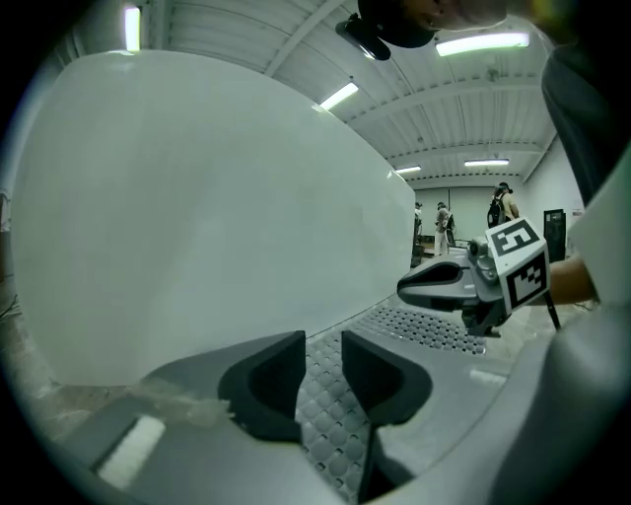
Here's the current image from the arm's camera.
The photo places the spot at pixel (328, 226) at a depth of 323 mm.
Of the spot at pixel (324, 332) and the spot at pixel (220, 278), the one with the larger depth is the spot at pixel (324, 332).
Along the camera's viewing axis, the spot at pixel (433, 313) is 414 mm out.
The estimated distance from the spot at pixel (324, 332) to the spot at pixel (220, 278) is 275 mm.
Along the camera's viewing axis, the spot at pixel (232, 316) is 204 mm out.
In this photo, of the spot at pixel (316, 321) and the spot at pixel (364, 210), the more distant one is the spot at pixel (364, 210).
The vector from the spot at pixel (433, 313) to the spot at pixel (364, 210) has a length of 416 mm.
